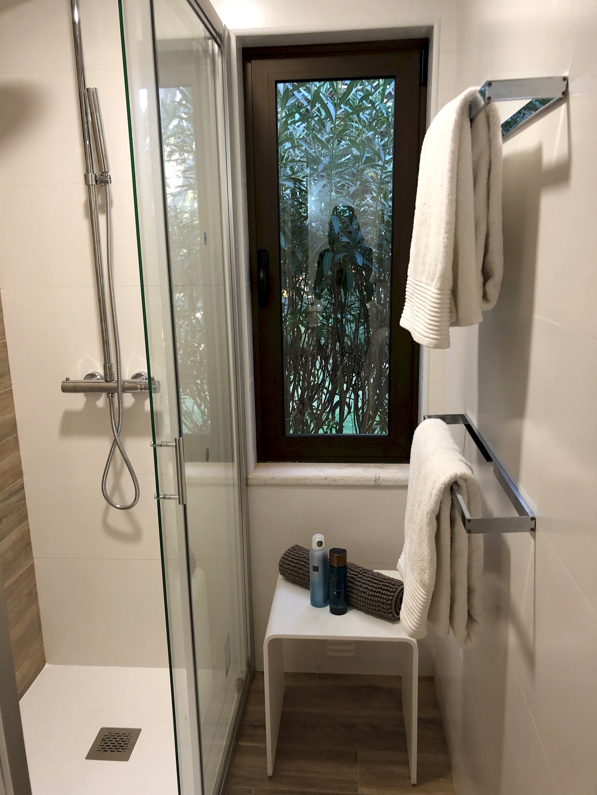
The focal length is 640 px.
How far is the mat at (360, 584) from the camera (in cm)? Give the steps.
Opposite edges: (281, 557), (401, 605)
Real span ≈ 36.7 cm
Span in pixels = sqrt((401 - 281)^2 + (605 - 557)^2) = 129 px
Depth = focal length * real span / span in pixels = 640 * 36.7 / 129 = 182.1 cm
